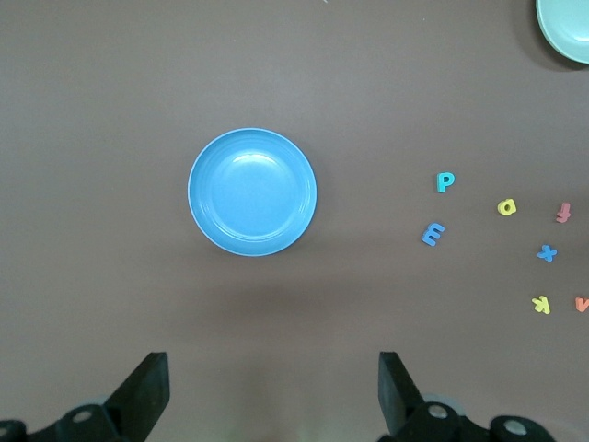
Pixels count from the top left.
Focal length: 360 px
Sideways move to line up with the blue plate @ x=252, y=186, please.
0.061m to the left.

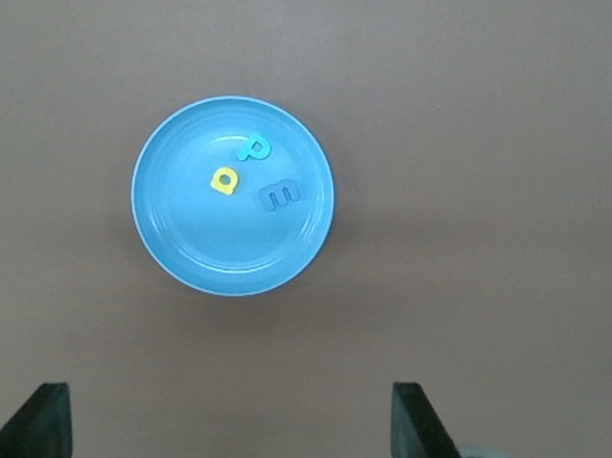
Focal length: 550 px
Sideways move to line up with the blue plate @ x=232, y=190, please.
0.025m to the left.

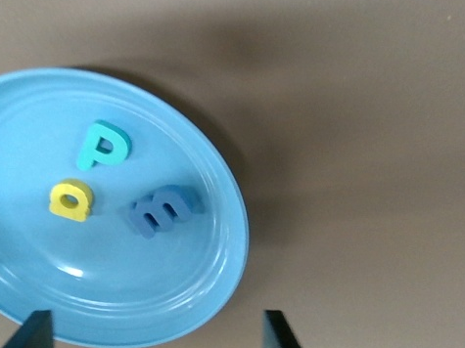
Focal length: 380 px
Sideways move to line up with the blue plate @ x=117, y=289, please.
0.036m to the left.

